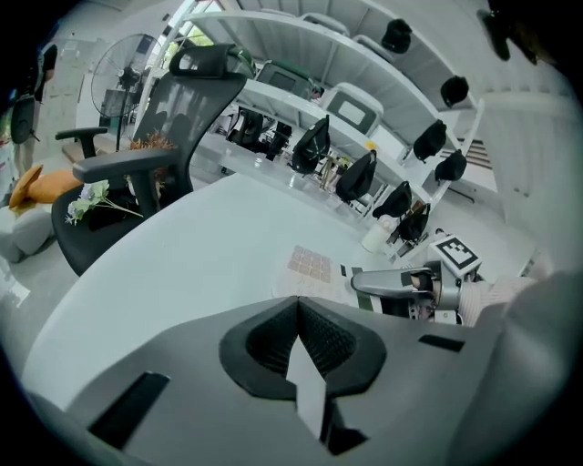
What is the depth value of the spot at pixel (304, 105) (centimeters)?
That's 45.8 centimeters.

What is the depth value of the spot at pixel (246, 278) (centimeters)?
That's 16.8 centimeters.

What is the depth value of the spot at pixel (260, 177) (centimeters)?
That's 64.5 centimeters.

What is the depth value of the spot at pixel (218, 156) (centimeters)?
That's 59.1 centimeters.

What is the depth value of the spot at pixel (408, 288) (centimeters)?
That's 14.2 centimeters.

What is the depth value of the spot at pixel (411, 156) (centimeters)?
That's 94.3 centimeters.

